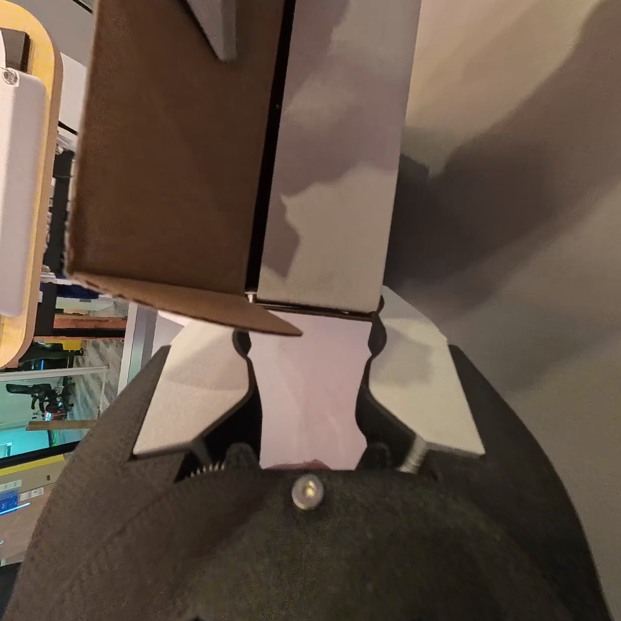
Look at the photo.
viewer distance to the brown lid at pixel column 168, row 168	6.7 cm.
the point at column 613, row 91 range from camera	10.8 cm.
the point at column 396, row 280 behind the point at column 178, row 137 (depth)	9.8 cm.
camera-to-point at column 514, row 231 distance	12.7 cm.
